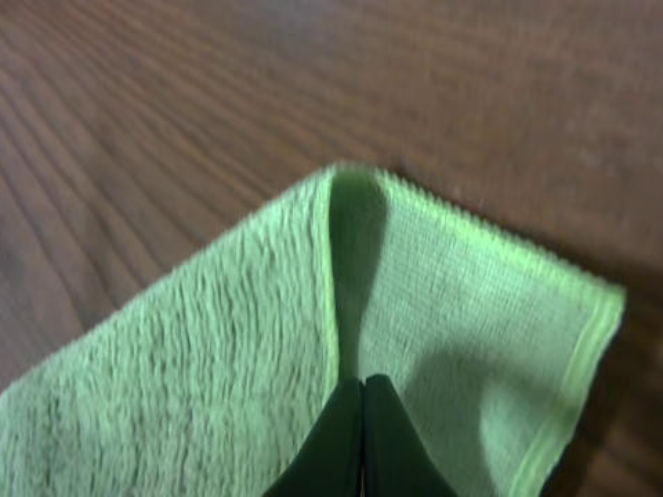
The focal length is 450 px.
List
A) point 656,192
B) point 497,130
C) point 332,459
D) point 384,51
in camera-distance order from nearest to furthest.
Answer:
1. point 332,459
2. point 656,192
3. point 497,130
4. point 384,51

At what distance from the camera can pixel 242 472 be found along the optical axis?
11.9 cm

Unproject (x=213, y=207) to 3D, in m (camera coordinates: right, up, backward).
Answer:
(-0.040, 0.014, -0.154)

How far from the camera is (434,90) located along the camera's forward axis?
5.03 inches

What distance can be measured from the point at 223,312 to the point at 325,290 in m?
0.031

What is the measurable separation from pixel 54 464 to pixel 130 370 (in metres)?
0.037

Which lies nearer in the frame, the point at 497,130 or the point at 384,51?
the point at 497,130

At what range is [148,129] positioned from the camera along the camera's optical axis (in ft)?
0.589

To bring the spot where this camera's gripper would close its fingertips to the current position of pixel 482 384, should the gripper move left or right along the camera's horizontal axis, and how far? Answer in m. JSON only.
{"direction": "right", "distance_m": 0.028}

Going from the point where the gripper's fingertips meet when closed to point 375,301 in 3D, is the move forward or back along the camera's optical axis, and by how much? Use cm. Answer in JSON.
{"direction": "forward", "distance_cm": 2.2}

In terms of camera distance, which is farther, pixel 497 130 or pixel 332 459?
pixel 497 130

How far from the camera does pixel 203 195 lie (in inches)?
6.21

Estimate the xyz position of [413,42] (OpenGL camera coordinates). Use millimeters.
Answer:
(25, 63, -135)

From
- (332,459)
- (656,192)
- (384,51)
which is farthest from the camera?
(384,51)

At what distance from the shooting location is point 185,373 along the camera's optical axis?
131 millimetres

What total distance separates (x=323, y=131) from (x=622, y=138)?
0.271 ft

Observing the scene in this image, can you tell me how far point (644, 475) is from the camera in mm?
86

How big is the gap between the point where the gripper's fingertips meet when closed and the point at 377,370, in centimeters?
1.8

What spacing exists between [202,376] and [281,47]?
11.3 cm

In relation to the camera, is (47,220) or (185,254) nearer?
(185,254)

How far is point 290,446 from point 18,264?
5.91 inches

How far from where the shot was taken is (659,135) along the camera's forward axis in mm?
99

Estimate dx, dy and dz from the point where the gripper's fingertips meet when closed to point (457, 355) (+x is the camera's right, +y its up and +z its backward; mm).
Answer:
(23, 9, -9)

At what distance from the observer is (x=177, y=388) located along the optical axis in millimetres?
131

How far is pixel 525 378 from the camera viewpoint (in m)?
0.096

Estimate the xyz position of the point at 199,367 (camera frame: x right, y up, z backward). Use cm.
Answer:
(-3.7, -3.4, -12.9)

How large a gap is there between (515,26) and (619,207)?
59 millimetres
